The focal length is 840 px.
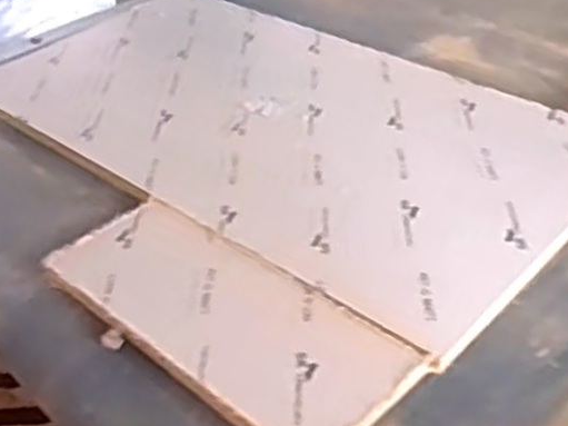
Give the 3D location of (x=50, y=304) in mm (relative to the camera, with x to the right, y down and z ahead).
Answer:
(-237, 92, 850)

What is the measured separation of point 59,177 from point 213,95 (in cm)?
26.9

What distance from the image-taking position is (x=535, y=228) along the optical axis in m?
0.932

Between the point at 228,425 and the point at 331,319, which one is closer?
the point at 228,425

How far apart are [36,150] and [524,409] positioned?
25.87 inches

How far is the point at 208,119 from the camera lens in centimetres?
112.8

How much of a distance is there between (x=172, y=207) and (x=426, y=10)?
720 millimetres

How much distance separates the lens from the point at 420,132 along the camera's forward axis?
109.0cm

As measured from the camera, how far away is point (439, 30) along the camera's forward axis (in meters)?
1.413

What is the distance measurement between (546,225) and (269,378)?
1.208ft

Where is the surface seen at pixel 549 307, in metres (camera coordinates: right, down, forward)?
(0.257, 0.090, 0.862)

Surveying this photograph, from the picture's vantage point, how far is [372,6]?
1.500 metres

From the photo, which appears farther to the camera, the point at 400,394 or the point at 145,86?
the point at 145,86

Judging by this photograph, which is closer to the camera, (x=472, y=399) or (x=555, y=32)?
(x=472, y=399)

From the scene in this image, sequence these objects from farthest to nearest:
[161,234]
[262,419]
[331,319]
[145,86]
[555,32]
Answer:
1. [555,32]
2. [145,86]
3. [161,234]
4. [331,319]
5. [262,419]

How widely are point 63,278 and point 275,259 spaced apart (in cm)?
21.9

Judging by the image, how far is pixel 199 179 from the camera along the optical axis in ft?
3.319

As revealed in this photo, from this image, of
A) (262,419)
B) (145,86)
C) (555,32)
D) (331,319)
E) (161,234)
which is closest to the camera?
(262,419)

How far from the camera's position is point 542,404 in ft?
2.509

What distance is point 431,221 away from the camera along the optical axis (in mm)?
946

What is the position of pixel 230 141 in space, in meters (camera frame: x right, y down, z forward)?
(-0.070, -0.092, 1.083)

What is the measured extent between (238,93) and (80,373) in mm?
515

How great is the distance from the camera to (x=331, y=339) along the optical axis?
794 mm
